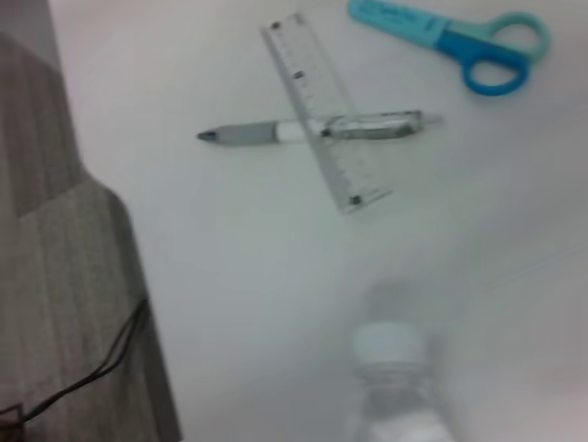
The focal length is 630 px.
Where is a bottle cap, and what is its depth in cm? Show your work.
Position in the image: (380, 341)
Edge pixels: (354, 344), (425, 345)
Size in the image = sqrt((425 - 354)^2 + (345 - 344)^2) = 71 px
Physical size ≈ 3.4 cm
Depth = focal length * physical size / size in the image = 630 * 3.4 / 71 = 30.2 cm
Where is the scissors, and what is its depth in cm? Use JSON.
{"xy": [468, 42], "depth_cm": 34.3}
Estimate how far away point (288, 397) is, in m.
0.309
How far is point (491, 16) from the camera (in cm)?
35.3
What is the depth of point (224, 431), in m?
0.314
